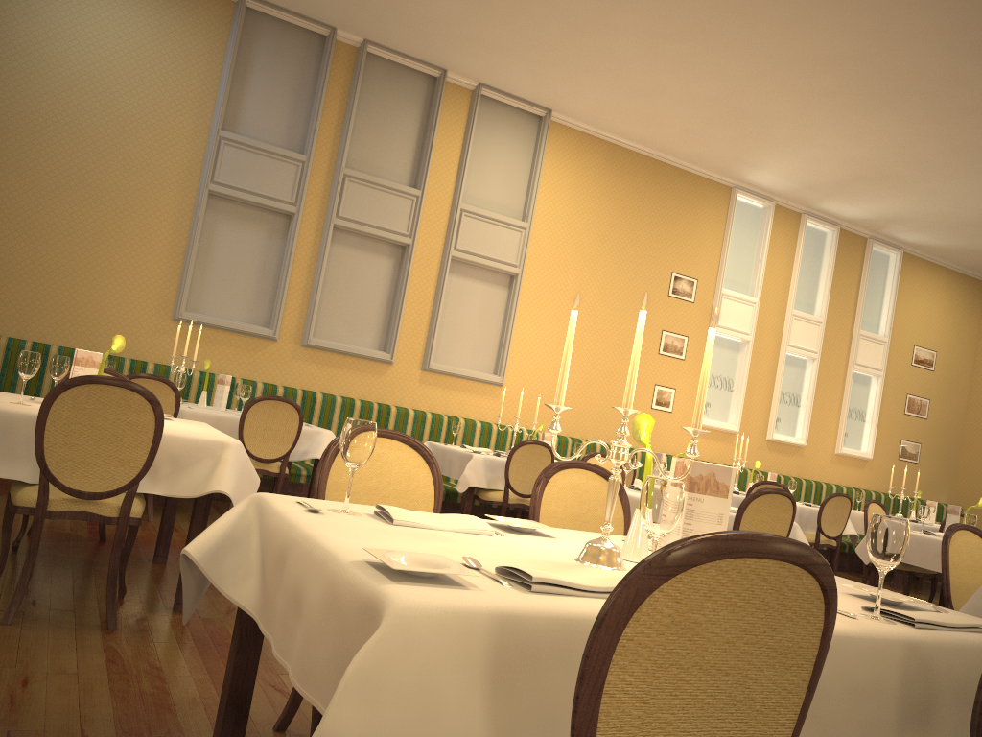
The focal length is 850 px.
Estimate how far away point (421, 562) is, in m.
1.449
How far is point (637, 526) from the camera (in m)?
2.147
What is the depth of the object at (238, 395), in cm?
688.2
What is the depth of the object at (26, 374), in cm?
364.4
